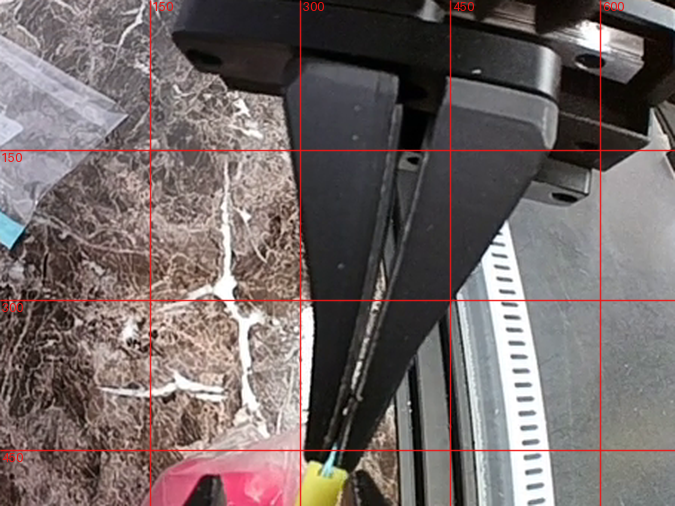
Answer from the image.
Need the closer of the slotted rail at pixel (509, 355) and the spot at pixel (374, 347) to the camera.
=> the spot at pixel (374, 347)
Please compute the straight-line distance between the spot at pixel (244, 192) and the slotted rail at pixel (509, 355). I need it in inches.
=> 9.1 in
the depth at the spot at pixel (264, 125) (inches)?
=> 15.4 in
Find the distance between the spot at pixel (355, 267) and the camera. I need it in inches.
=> 3.4 in
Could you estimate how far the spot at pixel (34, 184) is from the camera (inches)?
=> 11.5 in
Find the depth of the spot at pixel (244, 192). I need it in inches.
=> 14.0 in
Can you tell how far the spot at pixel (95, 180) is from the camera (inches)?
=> 12.4 in
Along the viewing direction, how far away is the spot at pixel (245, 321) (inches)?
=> 12.2 in
